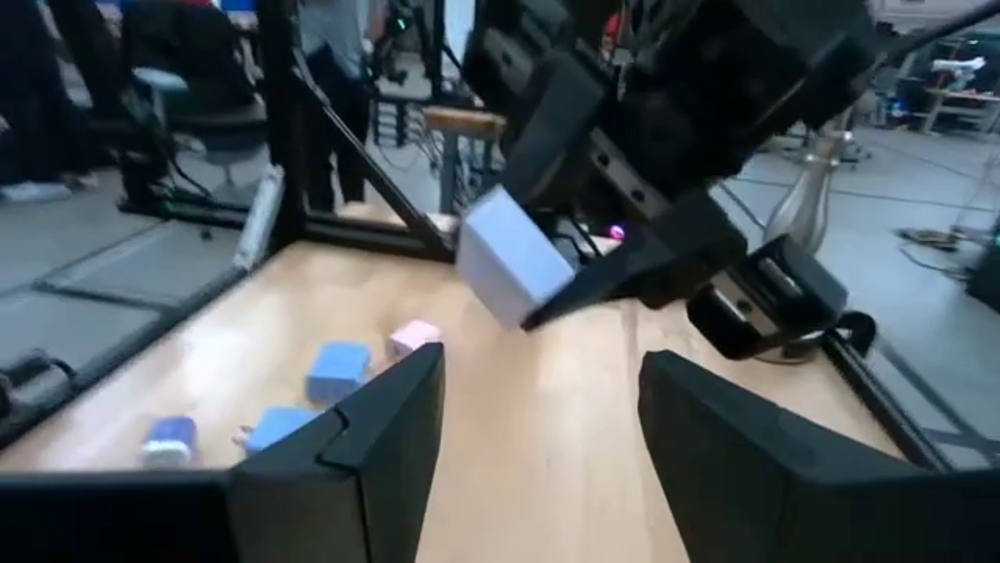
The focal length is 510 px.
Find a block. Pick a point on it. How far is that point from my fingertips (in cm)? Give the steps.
Where the fingertips would meet: at (546, 364), depth ≈ 10.9 cm
Block: at (516, 268), depth ≈ 14.8 cm
Ahead = object depth - fingertip depth = 14.8 - 10.9 = 3.9 cm
Right of the fingertips ≈ -0.5 cm
Down from the fingertips ≈ -2.1 cm
Straight-line distance = √(ahead² + right² + down²) = √(3.9² + (-0.5)² + (-2.1)²) = 4.5 cm
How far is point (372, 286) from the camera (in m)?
0.645
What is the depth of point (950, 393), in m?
2.042
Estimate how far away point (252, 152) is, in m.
2.728
